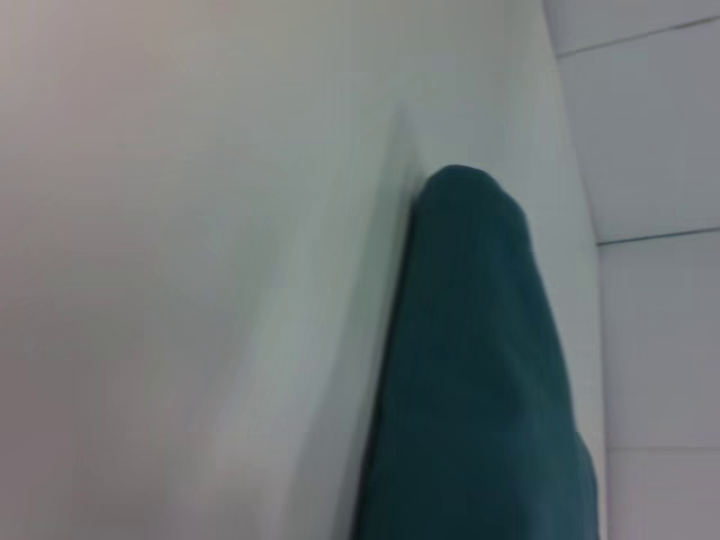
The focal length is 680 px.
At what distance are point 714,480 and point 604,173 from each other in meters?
0.467

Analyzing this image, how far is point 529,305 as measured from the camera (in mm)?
288

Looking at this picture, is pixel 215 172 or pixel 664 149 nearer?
pixel 215 172

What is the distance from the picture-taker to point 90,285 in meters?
0.142

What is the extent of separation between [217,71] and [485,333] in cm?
14.0

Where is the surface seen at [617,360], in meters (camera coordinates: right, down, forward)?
(0.398, 0.129, 1.039)

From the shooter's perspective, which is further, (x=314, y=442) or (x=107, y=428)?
(x=314, y=442)

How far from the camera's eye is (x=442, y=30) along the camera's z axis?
1.387ft

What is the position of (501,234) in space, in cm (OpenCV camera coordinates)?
(6.5, -1.8, 30.1)

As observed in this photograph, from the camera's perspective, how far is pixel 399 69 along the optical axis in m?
0.338

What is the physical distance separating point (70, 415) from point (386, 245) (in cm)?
17.9

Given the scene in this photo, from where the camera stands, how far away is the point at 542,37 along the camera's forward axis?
2.761 feet

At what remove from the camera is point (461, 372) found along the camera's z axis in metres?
0.254

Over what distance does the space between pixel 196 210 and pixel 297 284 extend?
0.052 m

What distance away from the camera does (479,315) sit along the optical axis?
0.271 metres

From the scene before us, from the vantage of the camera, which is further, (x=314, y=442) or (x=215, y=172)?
(x=314, y=442)

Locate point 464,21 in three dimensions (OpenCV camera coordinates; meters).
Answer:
(0.077, -0.175, 0.476)

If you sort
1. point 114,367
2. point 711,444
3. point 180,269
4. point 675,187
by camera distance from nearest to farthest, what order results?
point 114,367 → point 180,269 → point 711,444 → point 675,187

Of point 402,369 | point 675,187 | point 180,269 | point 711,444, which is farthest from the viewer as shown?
point 675,187

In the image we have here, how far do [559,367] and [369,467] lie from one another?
0.304 feet

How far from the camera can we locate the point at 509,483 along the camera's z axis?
0.229 metres

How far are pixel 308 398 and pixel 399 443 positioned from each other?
4.4 centimetres

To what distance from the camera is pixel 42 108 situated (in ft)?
0.449
